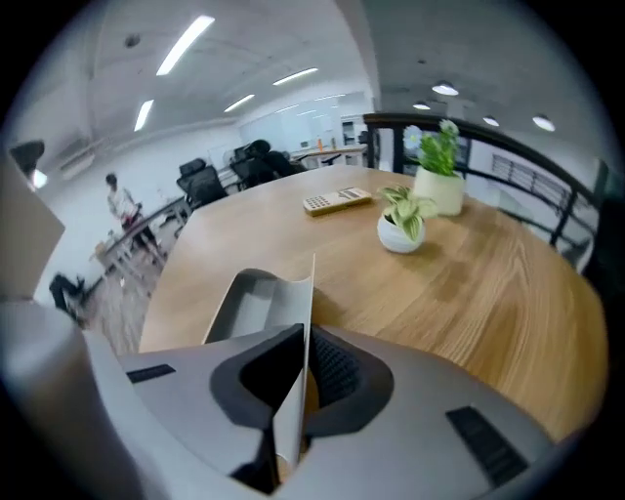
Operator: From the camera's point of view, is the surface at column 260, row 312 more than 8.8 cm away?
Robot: yes
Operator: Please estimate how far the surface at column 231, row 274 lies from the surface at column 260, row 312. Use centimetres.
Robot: That's roughly 9 cm.
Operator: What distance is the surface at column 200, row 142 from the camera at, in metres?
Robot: It's about 3.39 m away.
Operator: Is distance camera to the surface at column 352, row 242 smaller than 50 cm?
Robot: yes
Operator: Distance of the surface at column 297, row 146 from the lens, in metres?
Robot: I'd say 4.28 m.
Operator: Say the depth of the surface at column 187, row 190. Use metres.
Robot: The surface at column 187, row 190 sits about 1.31 m away.
